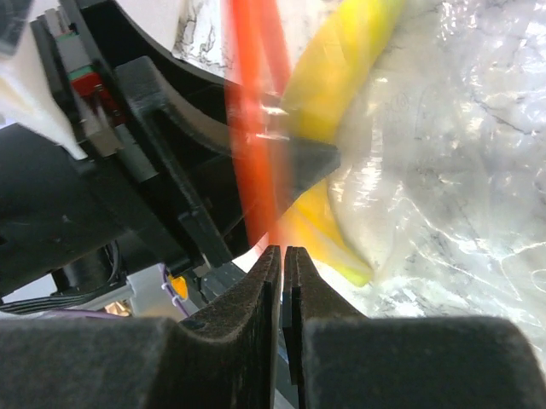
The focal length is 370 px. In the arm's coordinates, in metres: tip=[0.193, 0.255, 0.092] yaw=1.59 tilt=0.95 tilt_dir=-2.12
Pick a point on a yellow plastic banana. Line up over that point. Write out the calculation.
Yellow plastic banana: pixel (343, 50)
Where the gripper would land: (401, 200)
Error right in the picture: about -0.027 m
Error up in the picture: about 0.074 m
Picture right, in the arm's axes = (cos(yaw), sin(yaw)) = (cos(1.59), sin(1.59)) = (-0.019, 1.000)
Picture up, in the arm's axes = (-sin(yaw), cos(yaw)) = (-1.000, -0.019)
Move = error right * picture right + error up * picture up = -0.027 * (-0.019, 1.000) + 0.074 * (-1.000, -0.019) = (-0.073, -0.028) m
New position = tip + move = (0.193, 0.255) + (-0.073, -0.028) = (0.120, 0.227) m
Distance to move = sqrt((-0.073)^2 + (-0.028)^2) = 0.078 m
Lined up before moving (within 0.02 m)? 0.078 >= 0.02, so no
